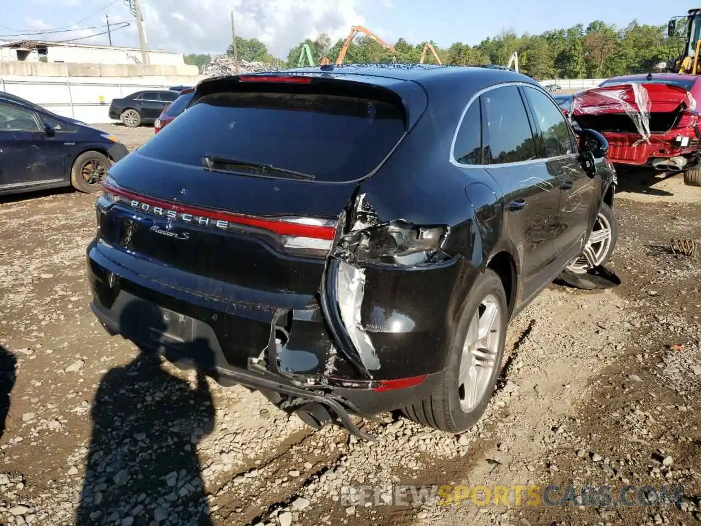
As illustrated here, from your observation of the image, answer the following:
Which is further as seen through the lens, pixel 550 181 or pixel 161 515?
pixel 550 181

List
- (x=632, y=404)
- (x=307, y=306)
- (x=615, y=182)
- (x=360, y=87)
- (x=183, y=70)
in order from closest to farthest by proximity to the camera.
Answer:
1. (x=307, y=306)
2. (x=360, y=87)
3. (x=632, y=404)
4. (x=615, y=182)
5. (x=183, y=70)

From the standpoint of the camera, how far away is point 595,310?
14.5ft

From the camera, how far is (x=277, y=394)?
7.64ft

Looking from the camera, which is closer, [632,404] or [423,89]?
[423,89]

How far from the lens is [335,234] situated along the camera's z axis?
209 cm

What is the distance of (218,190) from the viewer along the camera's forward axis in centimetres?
233

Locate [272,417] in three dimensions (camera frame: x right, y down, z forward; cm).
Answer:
(-43, 84, 295)

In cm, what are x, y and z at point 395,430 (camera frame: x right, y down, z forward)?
(24, 89, 287)

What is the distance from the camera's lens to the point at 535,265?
3354 millimetres

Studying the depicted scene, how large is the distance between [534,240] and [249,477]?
2053 mm

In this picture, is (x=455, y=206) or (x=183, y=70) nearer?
(x=455, y=206)

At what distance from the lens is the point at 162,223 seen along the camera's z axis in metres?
2.43

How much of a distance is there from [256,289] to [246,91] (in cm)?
117

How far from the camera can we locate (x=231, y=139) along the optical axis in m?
2.61

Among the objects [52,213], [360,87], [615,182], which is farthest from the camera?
[52,213]

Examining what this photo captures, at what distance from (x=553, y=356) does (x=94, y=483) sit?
2.84 m

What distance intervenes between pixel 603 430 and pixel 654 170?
8614 mm

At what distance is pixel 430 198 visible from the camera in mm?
2254

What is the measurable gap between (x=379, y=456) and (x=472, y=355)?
2.25 feet

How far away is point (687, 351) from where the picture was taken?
12.1 ft

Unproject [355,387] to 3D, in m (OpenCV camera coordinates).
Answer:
(0.02, 0.50, 2.19)

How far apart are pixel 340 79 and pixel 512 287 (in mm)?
1480
